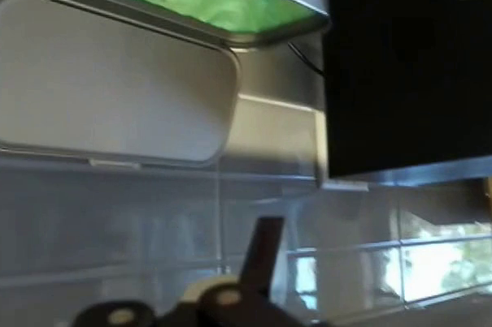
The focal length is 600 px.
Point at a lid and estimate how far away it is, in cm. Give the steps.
Pixel: (104, 90)
Opposite edges: (89, 158), (119, 19)
Apparent span = sqrt((119 - 89)^2 + (158 - 19)^2) = 142 px
Real span: about 11.0 cm
Distance from the camera = focal length * real span / apparent span = 600 * 11.0 / 142 = 46.5 cm
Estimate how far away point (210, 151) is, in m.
0.567
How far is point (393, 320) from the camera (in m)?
1.018
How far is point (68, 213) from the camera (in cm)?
57.2
